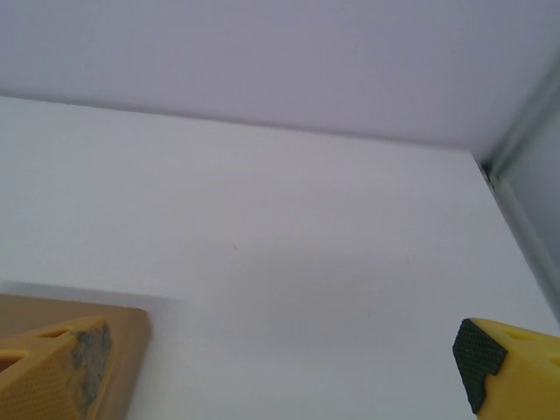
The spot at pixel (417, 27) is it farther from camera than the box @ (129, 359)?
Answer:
Yep
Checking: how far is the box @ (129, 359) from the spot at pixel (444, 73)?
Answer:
51 centimeters
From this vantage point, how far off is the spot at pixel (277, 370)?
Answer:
29 centimeters
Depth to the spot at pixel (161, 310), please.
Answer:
32 centimeters
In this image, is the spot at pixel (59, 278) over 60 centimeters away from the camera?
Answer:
Nope
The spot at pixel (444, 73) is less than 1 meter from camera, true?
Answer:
Yep
